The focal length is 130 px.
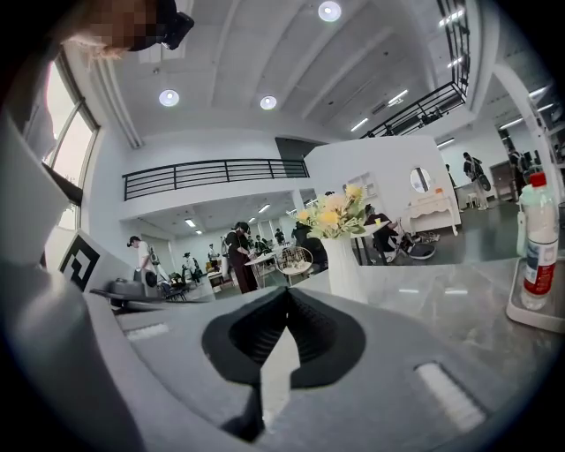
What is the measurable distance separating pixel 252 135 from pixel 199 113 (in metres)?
2.13

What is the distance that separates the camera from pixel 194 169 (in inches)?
128.91

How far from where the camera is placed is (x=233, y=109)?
13.322ft

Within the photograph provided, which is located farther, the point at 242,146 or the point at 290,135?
the point at 290,135

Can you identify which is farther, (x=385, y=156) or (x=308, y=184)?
(x=308, y=184)

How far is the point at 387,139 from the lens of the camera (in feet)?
8.08

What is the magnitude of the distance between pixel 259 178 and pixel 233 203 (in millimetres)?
1332

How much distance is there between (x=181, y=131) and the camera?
318.4 cm

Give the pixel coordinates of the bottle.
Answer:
(536, 251)

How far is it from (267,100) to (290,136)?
6.761 feet

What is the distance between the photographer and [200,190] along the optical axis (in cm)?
311.4

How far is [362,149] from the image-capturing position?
3.05m

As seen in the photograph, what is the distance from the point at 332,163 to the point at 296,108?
3.54 meters

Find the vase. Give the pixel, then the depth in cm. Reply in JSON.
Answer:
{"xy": [343, 267], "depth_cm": 30.1}

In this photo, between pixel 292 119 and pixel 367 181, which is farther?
pixel 292 119

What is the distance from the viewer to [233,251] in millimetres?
2090

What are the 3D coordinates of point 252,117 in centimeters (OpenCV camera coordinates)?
(-130.6, -409.1, 439.5)

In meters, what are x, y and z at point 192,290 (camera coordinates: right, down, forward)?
(-3.739, 2.778, 4.363)

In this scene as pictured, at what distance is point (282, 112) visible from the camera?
16.472 feet
